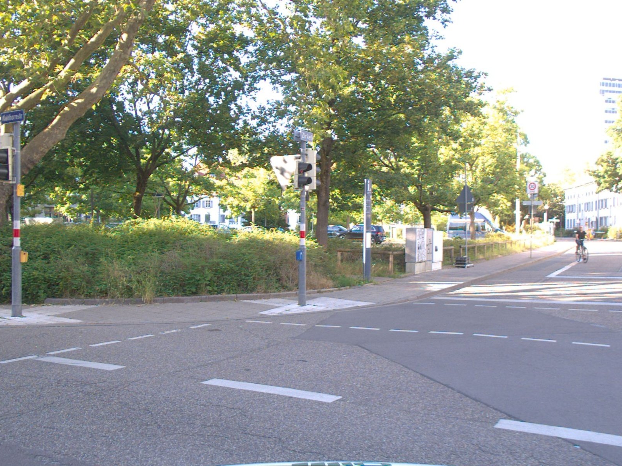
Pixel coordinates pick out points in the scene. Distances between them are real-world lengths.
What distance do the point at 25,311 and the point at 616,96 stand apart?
81625 mm

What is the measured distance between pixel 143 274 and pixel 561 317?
820cm

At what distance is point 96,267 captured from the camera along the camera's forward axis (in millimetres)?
13770

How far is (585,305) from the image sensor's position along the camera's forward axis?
13.0m

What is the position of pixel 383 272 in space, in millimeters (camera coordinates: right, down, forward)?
(2346, 1212, 20283)

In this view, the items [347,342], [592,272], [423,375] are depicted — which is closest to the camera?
[423,375]

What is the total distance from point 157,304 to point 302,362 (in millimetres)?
5814

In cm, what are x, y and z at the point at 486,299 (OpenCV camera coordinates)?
(405, 146, 1451)

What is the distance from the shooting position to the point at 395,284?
1750cm

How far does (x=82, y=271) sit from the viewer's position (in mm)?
12803

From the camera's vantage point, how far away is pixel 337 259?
21688 millimetres

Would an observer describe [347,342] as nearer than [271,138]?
Yes

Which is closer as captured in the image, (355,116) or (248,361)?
(248,361)

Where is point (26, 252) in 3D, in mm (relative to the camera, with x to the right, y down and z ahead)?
(-5119, 341, 11270)

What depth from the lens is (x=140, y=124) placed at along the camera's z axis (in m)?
26.2

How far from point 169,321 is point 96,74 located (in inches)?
259

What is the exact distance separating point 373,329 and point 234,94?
52.8 ft

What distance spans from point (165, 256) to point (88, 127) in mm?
11497

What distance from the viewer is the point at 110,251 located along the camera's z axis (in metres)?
14.4

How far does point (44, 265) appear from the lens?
41.8 feet

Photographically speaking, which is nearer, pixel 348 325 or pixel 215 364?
pixel 215 364

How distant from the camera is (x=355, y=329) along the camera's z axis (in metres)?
9.94

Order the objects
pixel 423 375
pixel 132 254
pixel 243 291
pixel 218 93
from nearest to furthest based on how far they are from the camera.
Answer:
pixel 423 375 → pixel 243 291 → pixel 132 254 → pixel 218 93
